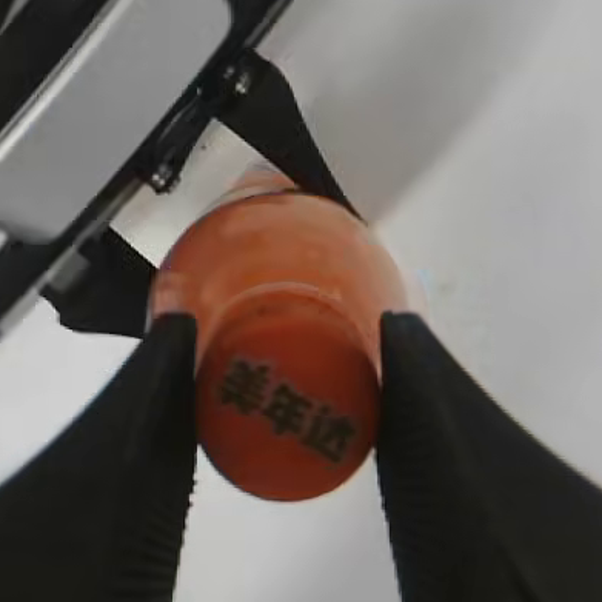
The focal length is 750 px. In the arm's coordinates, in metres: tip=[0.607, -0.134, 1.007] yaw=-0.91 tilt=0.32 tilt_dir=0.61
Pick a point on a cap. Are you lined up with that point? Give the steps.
Cap: at (285, 405)
Where the gripper would land: (290, 375)
Error right in the image ≈ -0.001 m
Error up in the image ≈ -0.002 m
Image right, in the arm's axes = (cos(yaw), sin(yaw)) = (cos(-0.91), sin(-0.91)) = (0.614, -0.790)
Image up, in the arm's axes = (-sin(yaw), cos(yaw)) = (0.790, 0.614)
Move = error right × image right + error up × image up = -0.001 × (0.614, -0.790) + (-0.002) × (0.790, 0.614) = (-0.002, 0.000) m
New position = tip + move = (0.607, -0.134) + (-0.002, 0.000) = (0.605, -0.134) m
Distance to move = √((-0.002)² + 0.000²) = 0.002 m
Lined up (within 0.02 m)? 0.002 < 0.02, so yes
